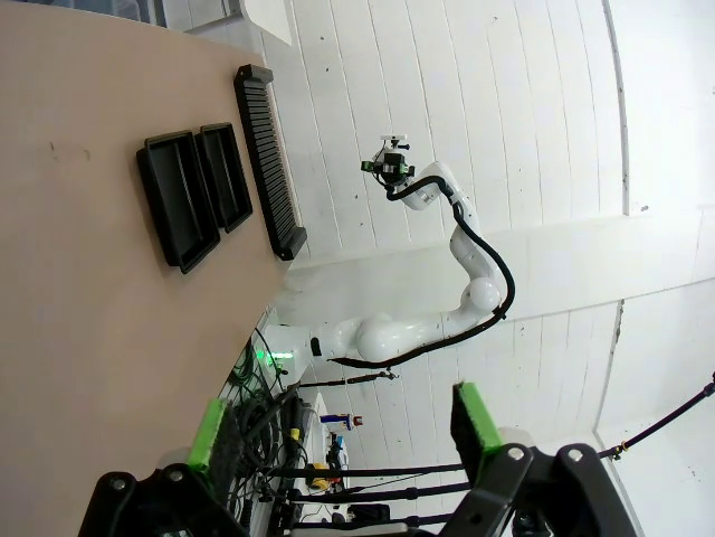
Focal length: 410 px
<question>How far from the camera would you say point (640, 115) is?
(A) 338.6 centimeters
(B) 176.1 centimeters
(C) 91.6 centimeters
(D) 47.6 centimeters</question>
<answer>(B)</answer>
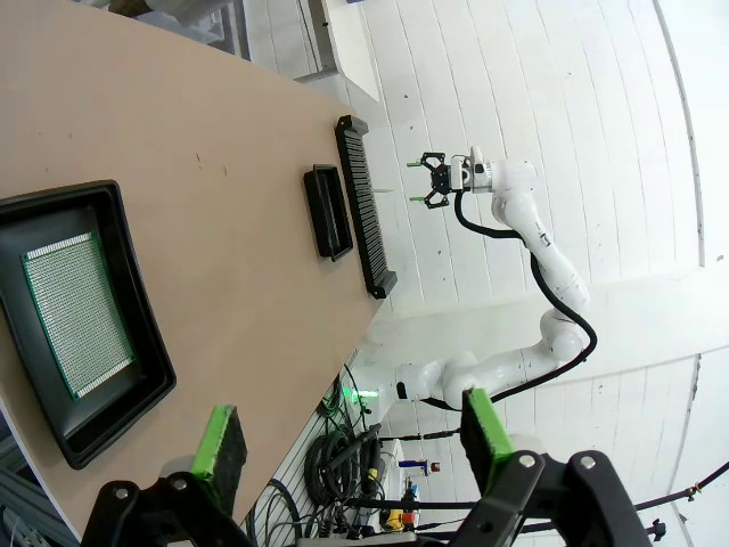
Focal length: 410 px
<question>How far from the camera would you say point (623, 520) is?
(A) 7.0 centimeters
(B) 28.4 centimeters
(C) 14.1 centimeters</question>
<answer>(A)</answer>
